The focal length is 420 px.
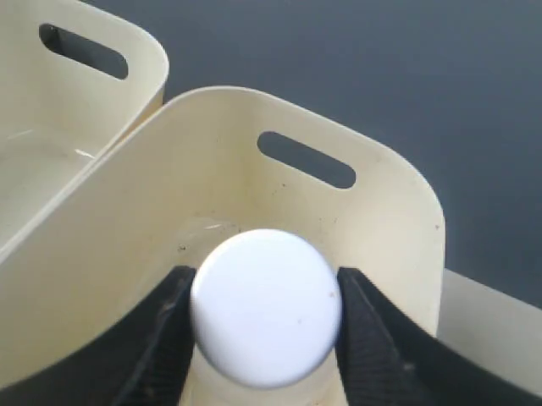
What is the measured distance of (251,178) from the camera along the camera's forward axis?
32.0cm

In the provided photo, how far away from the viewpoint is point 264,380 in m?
0.085

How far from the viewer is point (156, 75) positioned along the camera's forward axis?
283 mm

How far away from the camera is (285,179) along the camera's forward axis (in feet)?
1.012

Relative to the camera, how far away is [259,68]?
1.154 ft

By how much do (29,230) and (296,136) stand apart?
16.5cm

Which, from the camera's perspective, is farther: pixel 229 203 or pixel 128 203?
pixel 229 203

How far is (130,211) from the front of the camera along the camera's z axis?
254 mm

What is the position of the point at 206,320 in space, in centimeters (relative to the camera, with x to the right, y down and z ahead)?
(-1.5, 3.2, 9.8)

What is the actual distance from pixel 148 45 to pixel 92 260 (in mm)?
149

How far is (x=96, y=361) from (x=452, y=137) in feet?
1.004

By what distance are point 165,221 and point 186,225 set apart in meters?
0.038

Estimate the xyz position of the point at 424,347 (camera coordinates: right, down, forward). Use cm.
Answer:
(2.9, 3.0, 7.8)

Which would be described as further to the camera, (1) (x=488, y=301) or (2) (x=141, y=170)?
(1) (x=488, y=301)

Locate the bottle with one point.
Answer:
(265, 313)

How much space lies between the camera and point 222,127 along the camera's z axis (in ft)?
0.936

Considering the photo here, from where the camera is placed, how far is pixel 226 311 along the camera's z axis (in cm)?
9.8

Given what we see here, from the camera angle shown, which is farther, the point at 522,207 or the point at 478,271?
the point at 478,271
